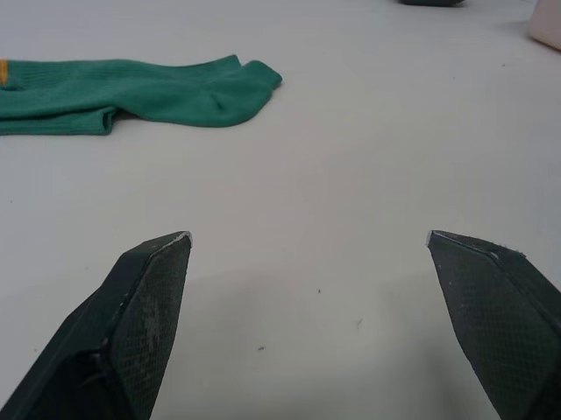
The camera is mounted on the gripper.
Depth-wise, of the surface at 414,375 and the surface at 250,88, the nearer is the surface at 414,375.
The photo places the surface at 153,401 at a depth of 7.2 centimetres.
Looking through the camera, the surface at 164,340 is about 7.8 centimetres away.
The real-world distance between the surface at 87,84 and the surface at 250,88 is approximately 11.0 centimetres.
